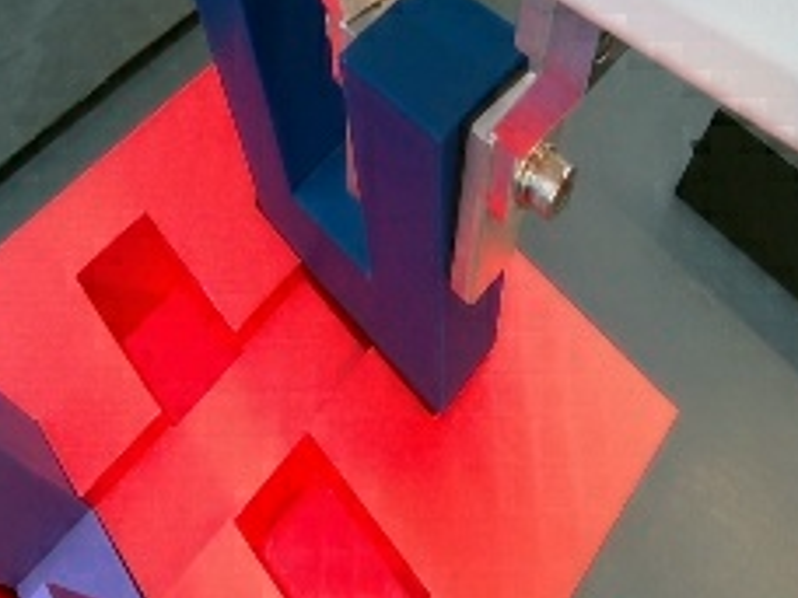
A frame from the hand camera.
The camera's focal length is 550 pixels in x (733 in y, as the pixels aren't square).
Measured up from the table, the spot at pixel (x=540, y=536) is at 53 millimeters.
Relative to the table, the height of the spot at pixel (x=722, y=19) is 197 millimeters.
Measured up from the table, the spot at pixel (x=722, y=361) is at 0 millimeters.
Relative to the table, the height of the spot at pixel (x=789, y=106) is 194 millimeters.
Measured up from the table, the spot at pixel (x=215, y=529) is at 43 millimeters.
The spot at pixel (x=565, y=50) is 170 millimeters above the table.
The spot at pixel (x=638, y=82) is 0 millimeters above the table.
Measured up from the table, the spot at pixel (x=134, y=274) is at 34 millimeters.
